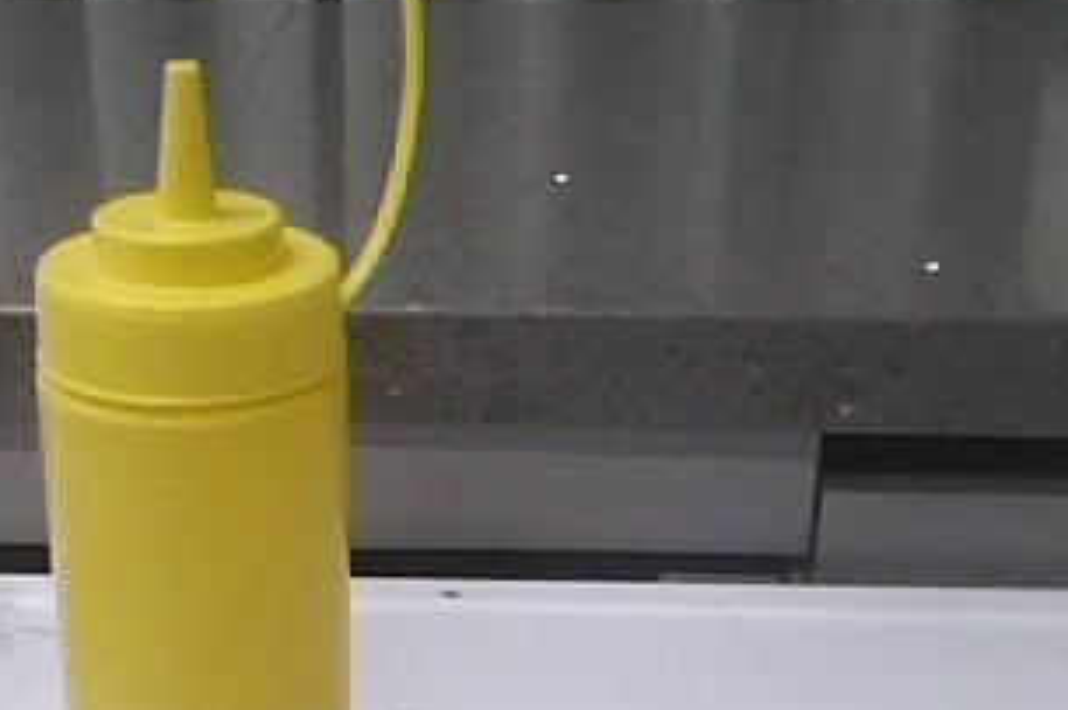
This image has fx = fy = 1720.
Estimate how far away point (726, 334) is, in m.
0.52
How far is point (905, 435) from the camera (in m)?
0.54
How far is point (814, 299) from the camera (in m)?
0.53
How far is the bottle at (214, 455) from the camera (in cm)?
33.5
